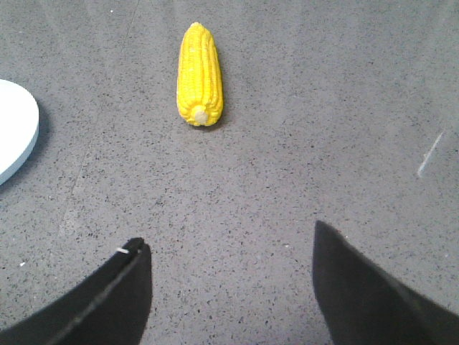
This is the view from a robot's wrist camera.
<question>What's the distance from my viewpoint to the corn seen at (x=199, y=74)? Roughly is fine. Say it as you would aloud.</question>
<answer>thirty-eight centimetres</answer>
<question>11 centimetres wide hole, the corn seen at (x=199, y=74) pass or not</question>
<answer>yes</answer>
